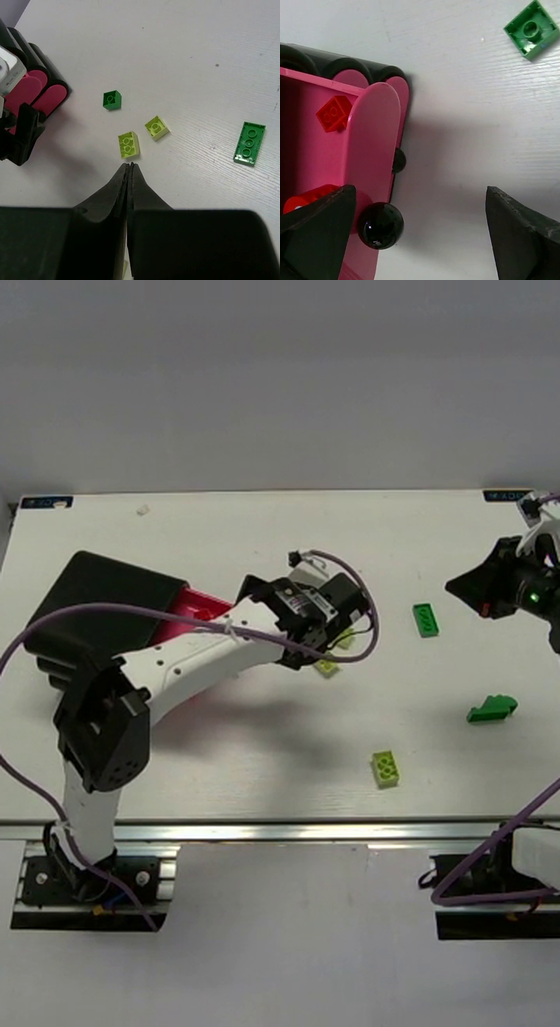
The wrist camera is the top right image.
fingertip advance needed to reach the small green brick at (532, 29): 0.142 m.
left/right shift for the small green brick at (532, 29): Right by 0.091 m.
